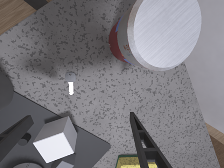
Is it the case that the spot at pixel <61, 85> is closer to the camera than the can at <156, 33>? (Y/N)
N

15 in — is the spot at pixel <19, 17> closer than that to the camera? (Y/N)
N

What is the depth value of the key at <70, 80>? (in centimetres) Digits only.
19.4

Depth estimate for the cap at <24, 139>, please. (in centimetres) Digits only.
19.5

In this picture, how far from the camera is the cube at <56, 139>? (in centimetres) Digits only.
17.0

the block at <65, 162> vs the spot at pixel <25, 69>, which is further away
block at <65, 162>

